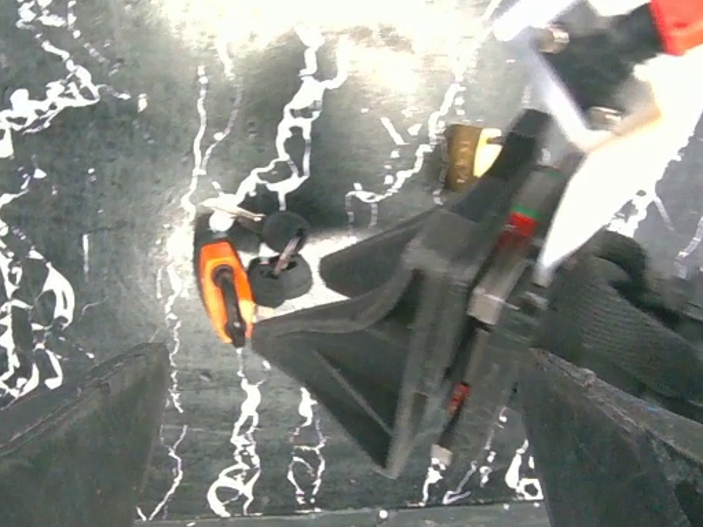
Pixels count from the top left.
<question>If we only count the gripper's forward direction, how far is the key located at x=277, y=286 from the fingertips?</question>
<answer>About 12.3cm</answer>
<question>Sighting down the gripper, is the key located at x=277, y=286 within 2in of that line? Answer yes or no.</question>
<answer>No</answer>
